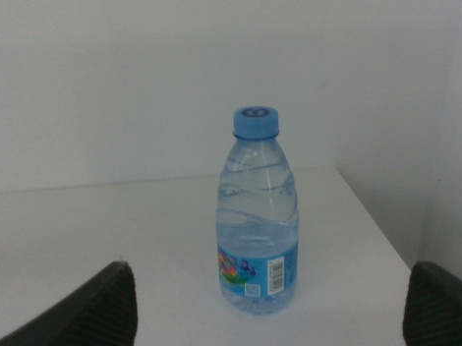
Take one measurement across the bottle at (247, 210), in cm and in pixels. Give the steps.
Real size ≈ 6.0 cm
Endpoints: (216, 210), (297, 210)
Size in pixels = 297 − 216 = 81 px
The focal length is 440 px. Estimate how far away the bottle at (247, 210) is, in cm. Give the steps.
Depth = focal length × real size / size in pixels = 440 × 6.0 / 81 = 32.6 cm
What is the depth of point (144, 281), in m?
0.401
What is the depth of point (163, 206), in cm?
52.4
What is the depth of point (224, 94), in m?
0.539
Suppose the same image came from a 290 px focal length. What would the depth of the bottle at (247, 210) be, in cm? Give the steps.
Depth = focal length × real size / size in pixels = 290 × 6.0 / 81 = 21.5 cm
